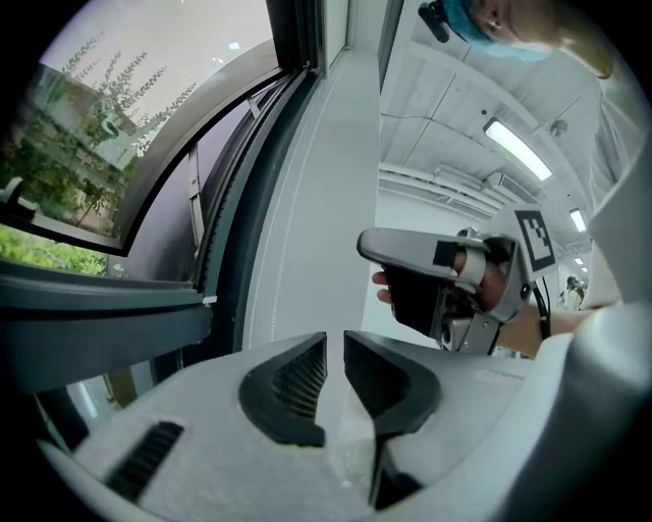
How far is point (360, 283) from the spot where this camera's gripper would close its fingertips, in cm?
17.9

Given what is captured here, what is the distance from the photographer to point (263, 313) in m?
0.276

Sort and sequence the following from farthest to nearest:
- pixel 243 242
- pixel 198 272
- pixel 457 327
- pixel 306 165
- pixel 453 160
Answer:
pixel 453 160 → pixel 306 165 → pixel 243 242 → pixel 198 272 → pixel 457 327

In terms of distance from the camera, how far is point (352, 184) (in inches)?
12.34

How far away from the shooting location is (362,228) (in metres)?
0.297

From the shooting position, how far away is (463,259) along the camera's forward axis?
0.098 meters

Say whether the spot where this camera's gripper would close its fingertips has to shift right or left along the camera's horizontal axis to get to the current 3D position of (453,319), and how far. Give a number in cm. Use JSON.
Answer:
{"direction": "right", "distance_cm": 9.6}

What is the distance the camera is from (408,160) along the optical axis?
1.663m

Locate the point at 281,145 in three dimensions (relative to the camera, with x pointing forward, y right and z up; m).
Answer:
(0.296, -0.108, 0.263)

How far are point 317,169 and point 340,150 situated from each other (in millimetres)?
84

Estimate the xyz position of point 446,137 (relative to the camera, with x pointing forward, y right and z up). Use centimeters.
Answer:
(115.7, 128.7, 134.3)

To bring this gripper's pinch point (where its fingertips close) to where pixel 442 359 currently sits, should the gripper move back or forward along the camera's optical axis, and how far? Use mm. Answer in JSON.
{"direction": "back", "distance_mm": 54}

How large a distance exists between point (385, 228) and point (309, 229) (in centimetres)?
19.8

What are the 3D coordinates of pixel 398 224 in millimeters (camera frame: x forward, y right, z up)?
(1854, 902, 453)

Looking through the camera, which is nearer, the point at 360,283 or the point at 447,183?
the point at 360,283

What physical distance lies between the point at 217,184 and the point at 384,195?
2.051 m

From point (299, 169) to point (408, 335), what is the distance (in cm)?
199.6

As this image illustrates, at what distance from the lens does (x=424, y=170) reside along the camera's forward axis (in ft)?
5.697

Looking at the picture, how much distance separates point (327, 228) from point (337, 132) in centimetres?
28.4

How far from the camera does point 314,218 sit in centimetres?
30.3

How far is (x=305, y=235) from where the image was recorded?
11.74 inches

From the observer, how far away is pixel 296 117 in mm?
320

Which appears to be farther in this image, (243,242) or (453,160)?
(453,160)

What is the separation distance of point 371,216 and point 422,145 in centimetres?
192.9

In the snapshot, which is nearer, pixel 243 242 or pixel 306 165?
pixel 243 242

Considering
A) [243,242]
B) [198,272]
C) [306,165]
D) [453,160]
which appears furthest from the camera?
[453,160]

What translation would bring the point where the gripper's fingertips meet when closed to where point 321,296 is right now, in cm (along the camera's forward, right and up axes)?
(17.0, -2.2, -1.4)
